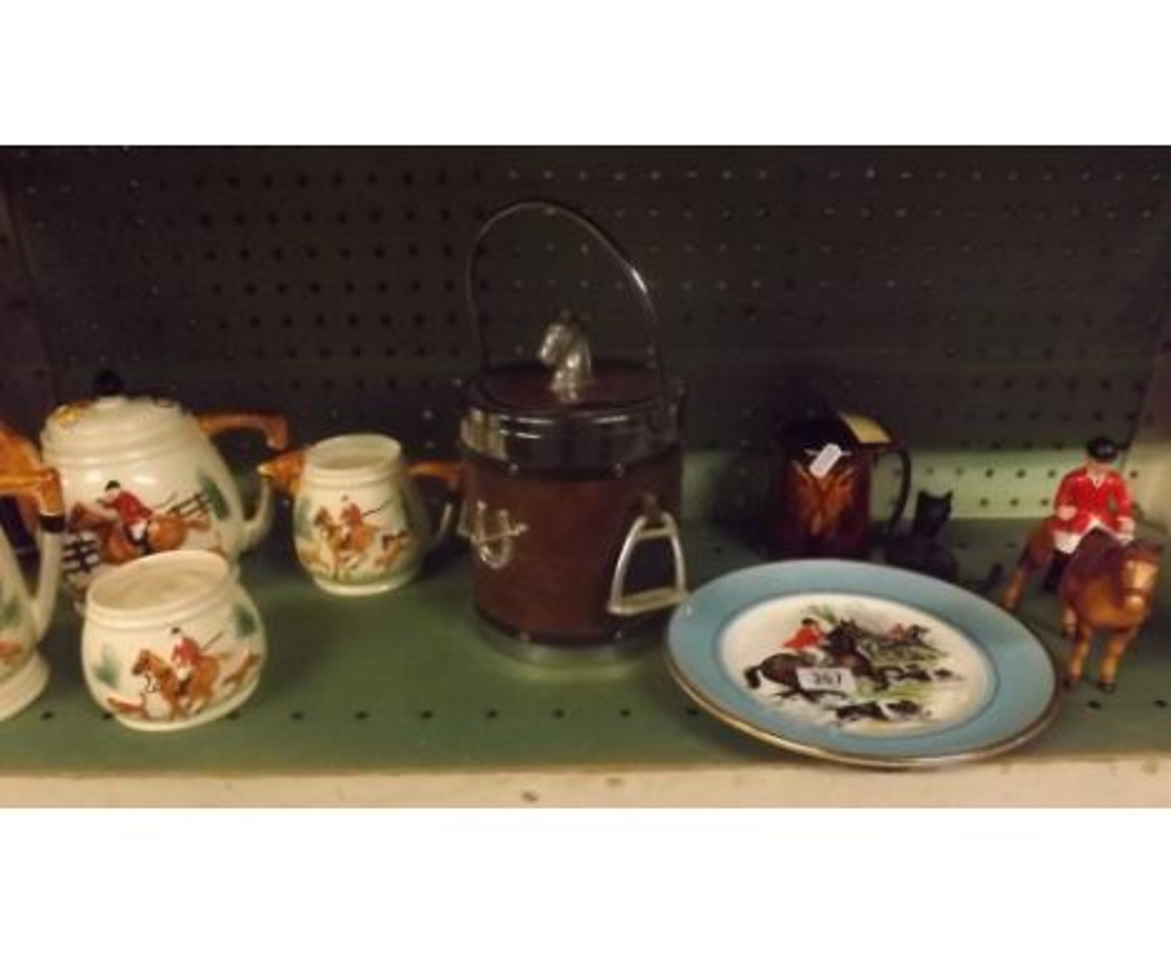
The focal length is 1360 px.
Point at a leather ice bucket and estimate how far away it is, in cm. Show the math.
Pixel: (571, 479)
Endpoints: (556, 203), (581, 644)
Size in the image = √((581 - 556)² + (644 - 203)²) = 442 px
True size ≈ 28.7 cm
Depth = focal length × true size / size in the image = 1360 × 28.7 / 442 = 88.3 cm
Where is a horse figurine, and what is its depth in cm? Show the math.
Pixel: (1094, 594)
Endpoints: (1047, 521), (1117, 684)
Size in the image = √((1117 - 1047)² + (684 - 521)²) = 177 px
True size ≈ 11.3 cm
Depth = focal length × true size / size in the image = 1360 × 11.3 / 177 = 86.8 cm
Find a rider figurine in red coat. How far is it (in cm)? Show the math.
Pixel: (1089, 506)
Endpoints: (1049, 589), (1117, 446)
Size in the image = √((1117 - 1049)² + (589 - 446)²) = 158 px
True size ≈ 11.1 cm
Depth = focal length × true size / size in the image = 1360 × 11.1 / 158 = 95.5 cm
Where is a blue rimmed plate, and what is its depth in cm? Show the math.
Pixel: (864, 661)
Endpoints: (669, 636), (1054, 696)
Size in the image = √((1054 - 669)² + (696 - 636)²) = 390 px
True size ≈ 25.7 cm
Depth = focal length × true size / size in the image = 1360 × 25.7 / 390 = 89.6 cm
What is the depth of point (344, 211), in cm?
103.1
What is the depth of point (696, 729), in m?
0.860
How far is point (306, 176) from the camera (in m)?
1.020
